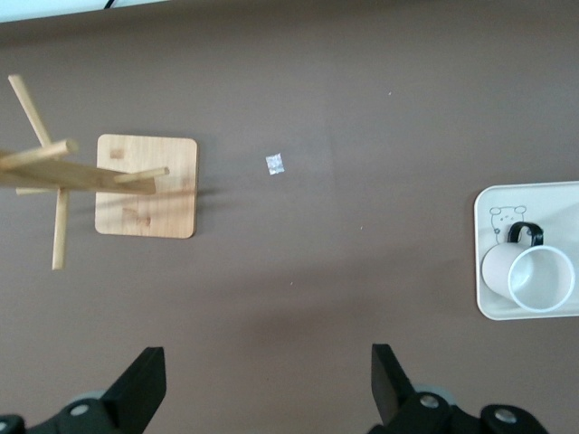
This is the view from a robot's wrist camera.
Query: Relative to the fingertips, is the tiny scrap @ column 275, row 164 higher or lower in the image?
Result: higher
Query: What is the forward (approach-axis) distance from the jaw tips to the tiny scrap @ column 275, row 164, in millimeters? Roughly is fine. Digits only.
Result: 416
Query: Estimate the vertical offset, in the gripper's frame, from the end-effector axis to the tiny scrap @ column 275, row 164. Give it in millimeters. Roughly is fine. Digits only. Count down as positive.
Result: -118
